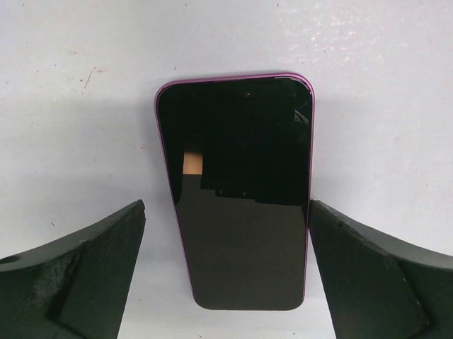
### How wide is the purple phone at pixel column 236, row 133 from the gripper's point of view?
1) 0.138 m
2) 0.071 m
2

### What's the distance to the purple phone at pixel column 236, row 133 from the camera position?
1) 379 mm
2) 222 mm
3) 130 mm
3

